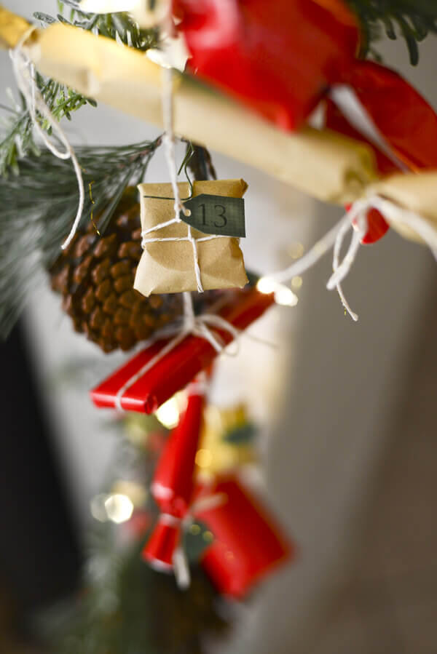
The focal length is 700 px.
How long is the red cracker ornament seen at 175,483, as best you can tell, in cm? About 11.4 cm
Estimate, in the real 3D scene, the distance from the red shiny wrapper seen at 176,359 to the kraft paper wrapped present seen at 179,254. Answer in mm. About 70 mm
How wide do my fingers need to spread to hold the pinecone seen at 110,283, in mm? About 63 mm
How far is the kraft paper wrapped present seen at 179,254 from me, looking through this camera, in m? About 0.302 m
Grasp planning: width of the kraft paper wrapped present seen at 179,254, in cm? About 4.7 cm
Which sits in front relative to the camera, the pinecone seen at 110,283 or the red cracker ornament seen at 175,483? The pinecone
